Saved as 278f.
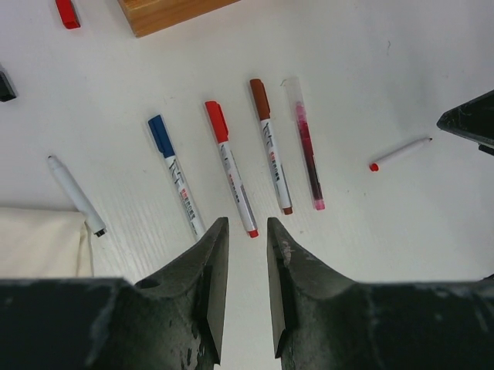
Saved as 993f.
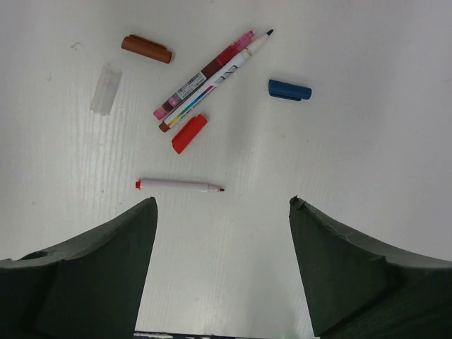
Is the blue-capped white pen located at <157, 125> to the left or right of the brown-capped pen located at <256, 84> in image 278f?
Left.
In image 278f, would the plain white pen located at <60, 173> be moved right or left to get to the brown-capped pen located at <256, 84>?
Right.
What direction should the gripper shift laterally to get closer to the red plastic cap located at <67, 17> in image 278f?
Left.
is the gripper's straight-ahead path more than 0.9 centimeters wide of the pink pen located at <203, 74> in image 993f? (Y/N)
Y.
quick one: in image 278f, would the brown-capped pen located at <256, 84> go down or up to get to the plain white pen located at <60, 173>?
Down.
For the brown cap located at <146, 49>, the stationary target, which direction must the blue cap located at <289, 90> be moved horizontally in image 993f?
Left.
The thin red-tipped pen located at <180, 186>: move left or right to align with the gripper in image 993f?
Right.
